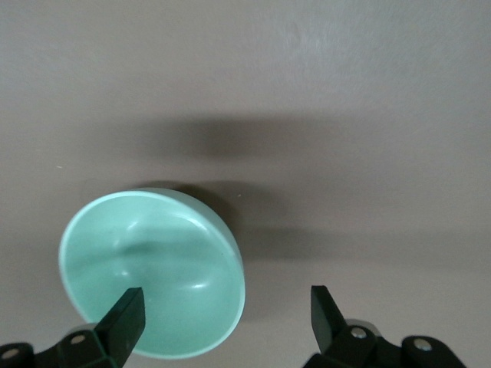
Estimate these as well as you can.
TCP correction for the green bowl at (157, 241) (centimeters; count right and up as positive): -7, 0
gripper approach offset of the green bowl at (157, 241) (centimeters): 9
